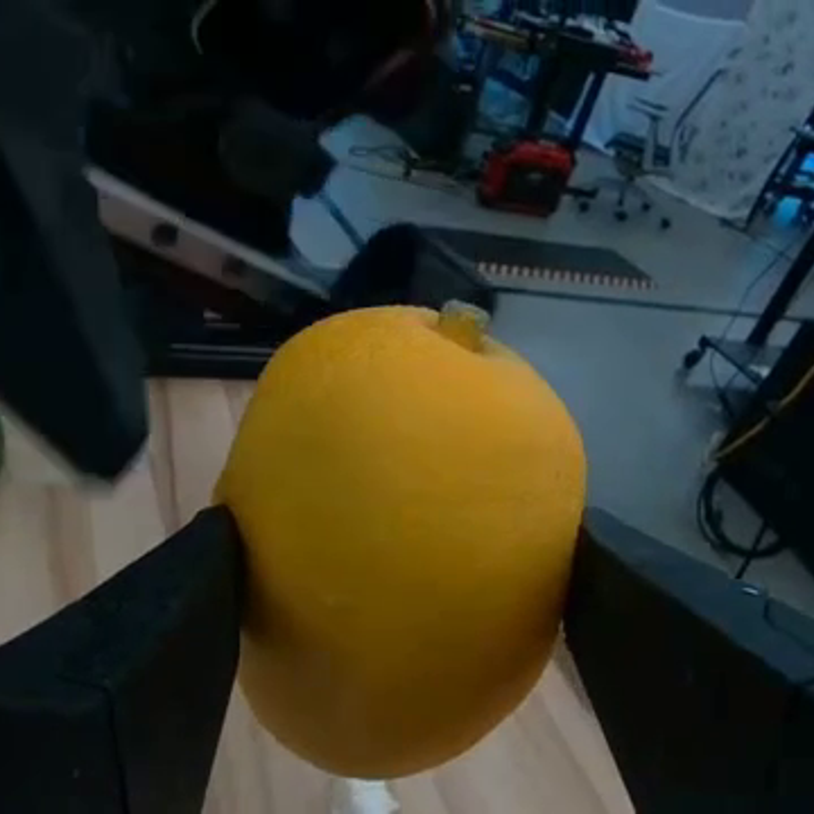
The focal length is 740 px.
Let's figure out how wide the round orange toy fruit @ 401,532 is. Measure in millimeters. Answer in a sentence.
For the round orange toy fruit @ 401,532, the width is 44 mm.

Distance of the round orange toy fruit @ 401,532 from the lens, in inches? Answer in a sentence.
From the viewpoint of this photo, the round orange toy fruit @ 401,532 is 3.4 in away.

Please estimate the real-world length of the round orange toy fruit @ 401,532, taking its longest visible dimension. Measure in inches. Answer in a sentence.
The maximum extent of the round orange toy fruit @ 401,532 is roughly 2.5 in.

